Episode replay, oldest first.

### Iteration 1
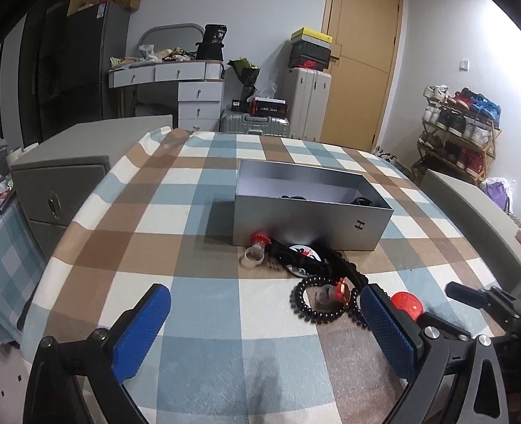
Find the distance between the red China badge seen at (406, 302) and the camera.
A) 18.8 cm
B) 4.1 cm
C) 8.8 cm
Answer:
A
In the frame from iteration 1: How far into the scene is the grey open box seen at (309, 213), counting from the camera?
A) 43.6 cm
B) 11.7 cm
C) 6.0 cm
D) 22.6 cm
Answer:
D

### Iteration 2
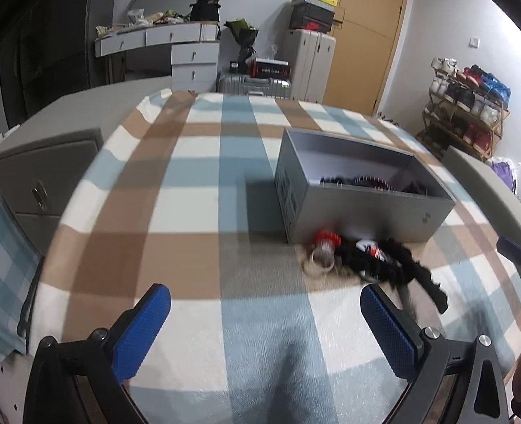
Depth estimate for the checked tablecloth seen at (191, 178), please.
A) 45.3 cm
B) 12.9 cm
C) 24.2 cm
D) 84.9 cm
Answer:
C
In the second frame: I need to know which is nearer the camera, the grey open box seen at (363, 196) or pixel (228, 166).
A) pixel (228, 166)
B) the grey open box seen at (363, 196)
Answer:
B
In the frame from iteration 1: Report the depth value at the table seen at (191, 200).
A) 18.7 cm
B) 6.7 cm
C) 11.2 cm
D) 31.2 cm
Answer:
D
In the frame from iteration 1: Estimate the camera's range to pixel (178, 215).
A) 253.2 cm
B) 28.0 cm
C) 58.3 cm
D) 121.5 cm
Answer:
B
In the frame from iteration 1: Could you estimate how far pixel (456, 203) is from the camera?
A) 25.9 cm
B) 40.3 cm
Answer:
B
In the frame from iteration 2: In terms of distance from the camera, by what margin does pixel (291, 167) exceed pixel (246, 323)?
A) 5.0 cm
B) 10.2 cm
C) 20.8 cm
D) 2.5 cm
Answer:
A
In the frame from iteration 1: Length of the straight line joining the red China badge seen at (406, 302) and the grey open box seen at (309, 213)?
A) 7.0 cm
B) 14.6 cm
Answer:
B
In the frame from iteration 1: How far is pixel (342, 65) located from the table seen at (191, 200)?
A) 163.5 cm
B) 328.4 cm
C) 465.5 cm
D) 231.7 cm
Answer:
D
